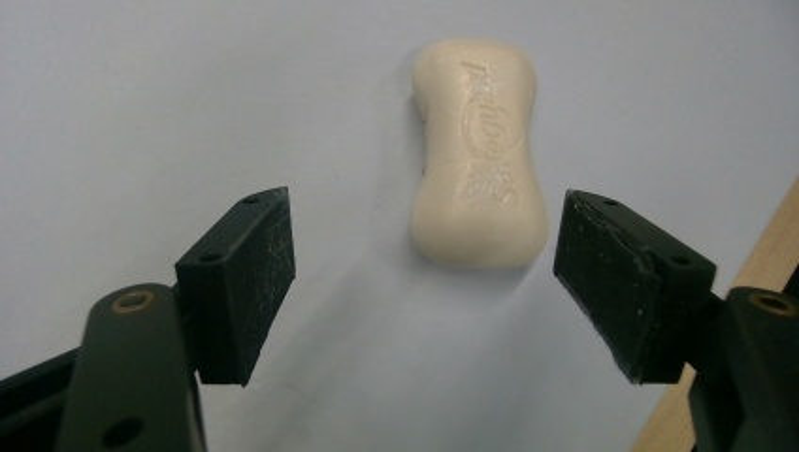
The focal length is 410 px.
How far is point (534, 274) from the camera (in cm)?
16.8
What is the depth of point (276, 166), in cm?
16.9
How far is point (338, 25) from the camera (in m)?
0.189
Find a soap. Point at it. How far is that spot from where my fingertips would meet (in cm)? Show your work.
Where the fingertips would meet: pixel (417, 208), depth ≈ 10.8 cm
Soap: pixel (477, 215), depth ≈ 14.0 cm
Ahead = object depth - fingertip depth = 14.0 - 10.8 = 3.2 cm
Right of the fingertips ≈ 2.2 cm
Down from the fingertips ≈ 0.1 cm
Distance = √(ahead² + right² + down²) = √(3.2² + 2.2² + 0.1²) = 3.9 cm
